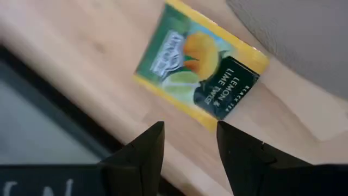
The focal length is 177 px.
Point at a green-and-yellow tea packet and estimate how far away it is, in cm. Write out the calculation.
Pixel: (198, 81)
Edges: (152, 38), (244, 96)
Apparent span = √((244 - 152)² + (96 - 38)²) = 109 px
Physical span ≈ 7.5 cm
Distance from the camera = focal length × physical span / apparent span = 177 × 7.5 / 109 = 12.2 cm
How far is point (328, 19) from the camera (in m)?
0.094
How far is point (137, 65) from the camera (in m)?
0.136
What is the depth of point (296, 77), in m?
0.111
